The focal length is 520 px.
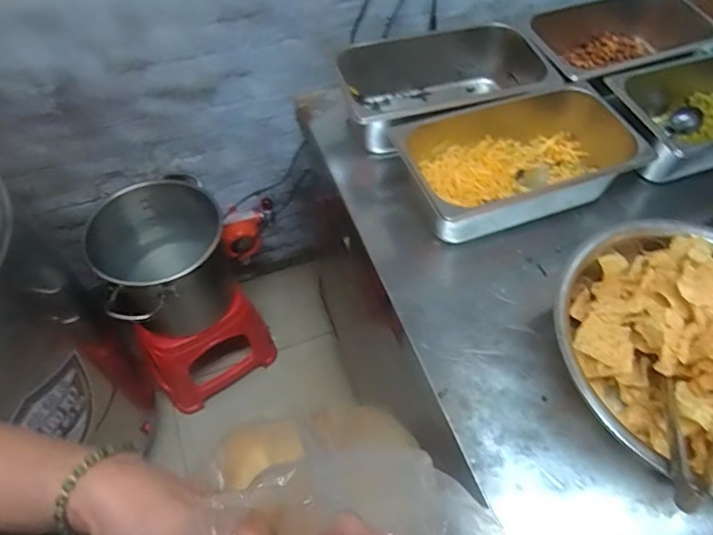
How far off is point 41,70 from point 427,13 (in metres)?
0.724

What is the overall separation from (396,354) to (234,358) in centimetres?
46.7

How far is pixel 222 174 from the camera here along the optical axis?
120.3 centimetres

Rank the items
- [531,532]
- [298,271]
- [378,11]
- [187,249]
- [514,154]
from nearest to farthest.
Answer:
[531,532], [514,154], [378,11], [187,249], [298,271]

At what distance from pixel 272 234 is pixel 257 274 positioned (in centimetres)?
15.6

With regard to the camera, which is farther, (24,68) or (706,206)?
(24,68)

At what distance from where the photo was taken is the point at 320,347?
1.444 m

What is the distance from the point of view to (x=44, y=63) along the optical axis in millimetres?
904

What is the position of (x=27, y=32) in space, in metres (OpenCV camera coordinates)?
(-0.533, -0.380, 0.861)

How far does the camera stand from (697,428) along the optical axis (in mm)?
520

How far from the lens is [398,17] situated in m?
1.050

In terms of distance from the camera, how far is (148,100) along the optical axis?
101.8cm

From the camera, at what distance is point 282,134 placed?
1.176m

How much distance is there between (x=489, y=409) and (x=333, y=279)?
2.493ft

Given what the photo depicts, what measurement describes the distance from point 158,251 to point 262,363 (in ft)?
1.326

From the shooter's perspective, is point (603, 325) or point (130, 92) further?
point (130, 92)

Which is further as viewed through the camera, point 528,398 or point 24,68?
point 24,68

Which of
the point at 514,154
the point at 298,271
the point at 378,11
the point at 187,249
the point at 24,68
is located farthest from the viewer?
the point at 298,271

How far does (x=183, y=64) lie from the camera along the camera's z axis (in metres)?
0.981

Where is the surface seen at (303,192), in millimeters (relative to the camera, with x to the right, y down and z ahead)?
(-133, -190, 1326)

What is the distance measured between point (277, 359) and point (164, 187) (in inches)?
22.30

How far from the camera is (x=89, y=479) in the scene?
0.287 metres

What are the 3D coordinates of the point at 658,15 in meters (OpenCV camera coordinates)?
(0.543, -0.453, 0.922)
